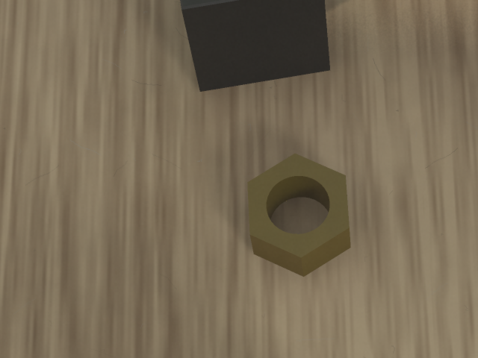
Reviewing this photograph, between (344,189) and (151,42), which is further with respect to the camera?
(151,42)

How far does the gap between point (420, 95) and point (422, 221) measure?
0.056m

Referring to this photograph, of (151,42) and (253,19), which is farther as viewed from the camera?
(151,42)

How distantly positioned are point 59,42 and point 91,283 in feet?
0.365

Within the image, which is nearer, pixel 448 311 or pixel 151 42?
pixel 448 311

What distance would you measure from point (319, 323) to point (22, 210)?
13.0cm

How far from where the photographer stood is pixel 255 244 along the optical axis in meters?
0.699

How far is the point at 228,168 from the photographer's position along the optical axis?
727mm

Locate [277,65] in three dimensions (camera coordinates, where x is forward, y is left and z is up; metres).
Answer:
(0.730, -0.016, 0.046)

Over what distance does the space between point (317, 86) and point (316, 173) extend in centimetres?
5.3

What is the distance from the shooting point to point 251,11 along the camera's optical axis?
68.9 centimetres

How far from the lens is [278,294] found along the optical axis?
70.2cm

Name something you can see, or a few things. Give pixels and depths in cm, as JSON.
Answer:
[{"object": "nut", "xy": [288, 186], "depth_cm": 70.8}]

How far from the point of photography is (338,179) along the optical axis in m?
0.698

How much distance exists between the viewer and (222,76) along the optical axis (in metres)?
0.732

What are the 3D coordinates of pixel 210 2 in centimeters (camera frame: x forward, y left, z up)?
(68.0, 1.1, 6.7)

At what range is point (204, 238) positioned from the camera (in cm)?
71.5

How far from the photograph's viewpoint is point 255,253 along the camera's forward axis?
2.322ft
